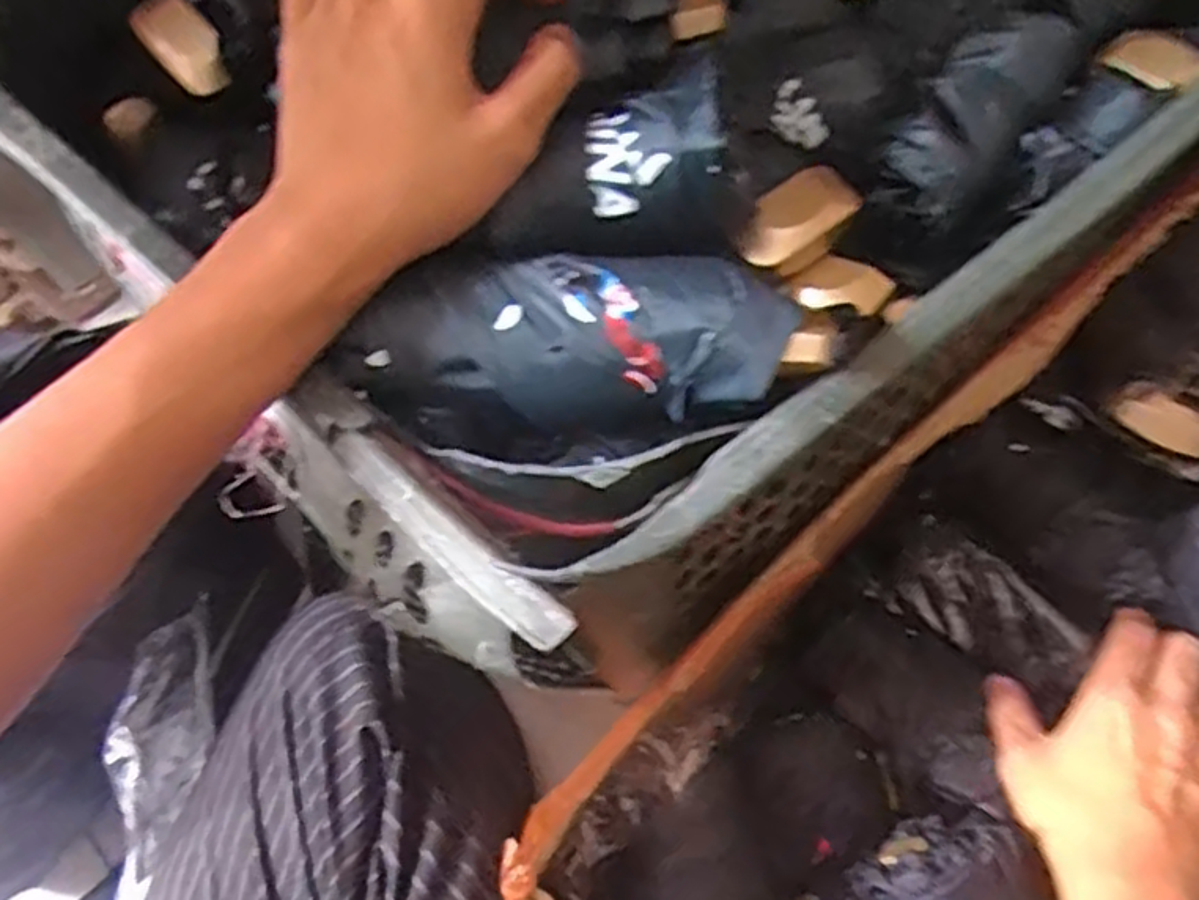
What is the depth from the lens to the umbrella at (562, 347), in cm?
32.7
